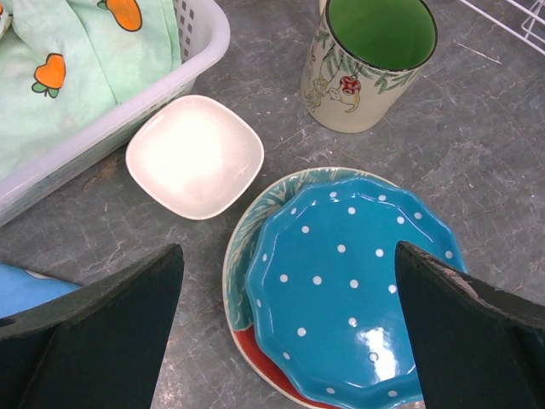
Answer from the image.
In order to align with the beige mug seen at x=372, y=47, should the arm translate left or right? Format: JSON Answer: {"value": "right"}
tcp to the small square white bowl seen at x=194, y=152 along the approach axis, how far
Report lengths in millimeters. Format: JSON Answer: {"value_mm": 172}
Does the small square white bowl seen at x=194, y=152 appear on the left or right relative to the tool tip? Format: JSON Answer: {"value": "left"}
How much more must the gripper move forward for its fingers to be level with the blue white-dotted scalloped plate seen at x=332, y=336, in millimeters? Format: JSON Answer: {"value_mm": 31}
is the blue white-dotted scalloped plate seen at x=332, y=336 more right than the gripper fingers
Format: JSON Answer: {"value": true}
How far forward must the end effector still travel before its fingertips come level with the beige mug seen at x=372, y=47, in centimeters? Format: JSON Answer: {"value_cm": 28.7}
